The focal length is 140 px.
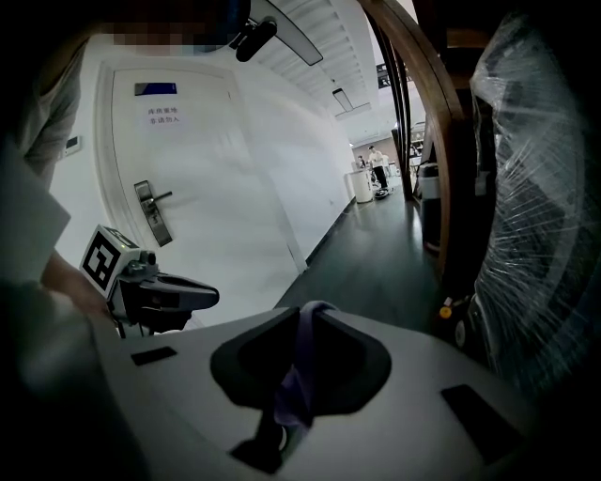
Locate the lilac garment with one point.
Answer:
(297, 368)

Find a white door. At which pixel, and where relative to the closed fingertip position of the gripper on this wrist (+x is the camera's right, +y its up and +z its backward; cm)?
[203, 188], offset (-57.6, 34.6, -58.1)

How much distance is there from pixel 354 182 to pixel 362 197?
388 millimetres

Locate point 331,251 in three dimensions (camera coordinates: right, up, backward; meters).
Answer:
(0.301, -0.138, -1.615)

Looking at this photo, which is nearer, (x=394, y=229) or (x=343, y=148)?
(x=394, y=229)

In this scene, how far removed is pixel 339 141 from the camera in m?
3.207

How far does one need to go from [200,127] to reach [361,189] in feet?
10.101

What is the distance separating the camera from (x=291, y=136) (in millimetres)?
1471

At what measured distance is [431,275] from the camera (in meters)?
0.787

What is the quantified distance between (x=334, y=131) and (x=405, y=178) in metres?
2.120

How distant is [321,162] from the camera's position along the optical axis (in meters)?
2.092

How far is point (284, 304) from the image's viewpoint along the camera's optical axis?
42.03 inches

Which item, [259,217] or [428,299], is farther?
[259,217]

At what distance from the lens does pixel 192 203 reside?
0.636 meters

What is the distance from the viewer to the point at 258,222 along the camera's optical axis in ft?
3.349

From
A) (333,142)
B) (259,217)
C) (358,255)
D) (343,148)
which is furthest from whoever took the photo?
(343,148)

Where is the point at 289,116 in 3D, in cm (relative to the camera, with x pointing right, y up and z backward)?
(-19.5, 156.7, -148.0)

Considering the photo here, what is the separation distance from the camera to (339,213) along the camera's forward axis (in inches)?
98.33

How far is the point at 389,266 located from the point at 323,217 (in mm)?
1113
